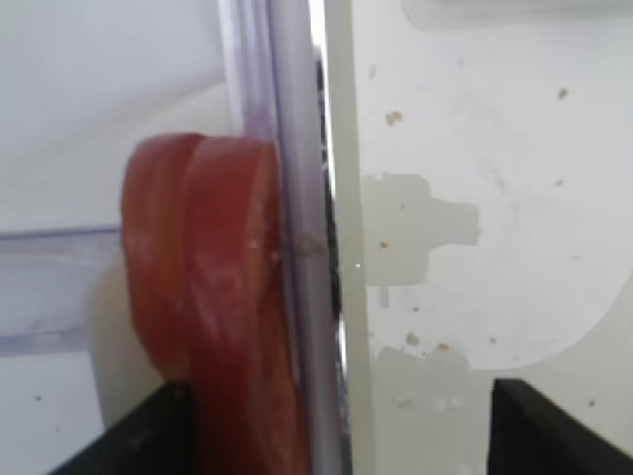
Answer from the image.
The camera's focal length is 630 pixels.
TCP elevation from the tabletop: 6.3 cm
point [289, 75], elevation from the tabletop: 0.0 cm
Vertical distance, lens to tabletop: 17.2 cm
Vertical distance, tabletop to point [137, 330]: 6.1 cm
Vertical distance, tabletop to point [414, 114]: 0.0 cm
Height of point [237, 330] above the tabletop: 6.8 cm
